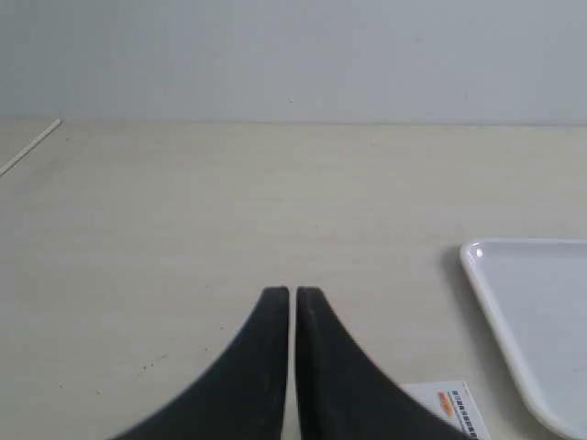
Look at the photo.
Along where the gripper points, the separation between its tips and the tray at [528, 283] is 231 millimetres.
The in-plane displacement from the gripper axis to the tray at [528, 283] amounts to 196 millimetres to the right and 128 millimetres down.
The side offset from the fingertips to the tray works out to 196 millimetres to the right.
